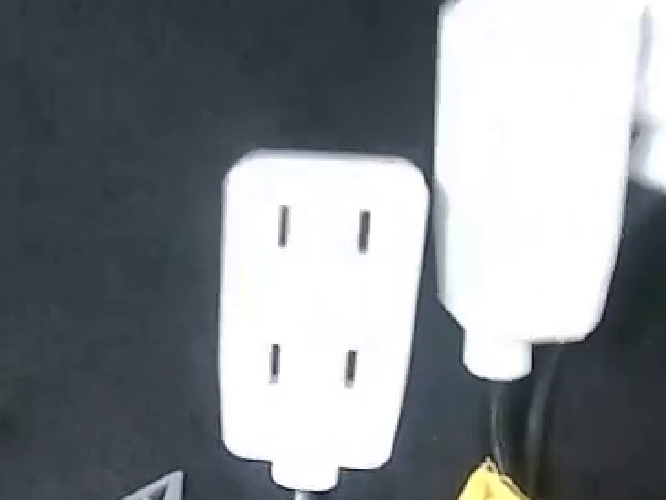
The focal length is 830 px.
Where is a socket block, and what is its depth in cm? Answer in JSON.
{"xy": [322, 317], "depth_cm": 12.2}
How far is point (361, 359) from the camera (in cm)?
12.4
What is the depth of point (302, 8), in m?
0.138
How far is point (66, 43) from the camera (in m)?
0.144
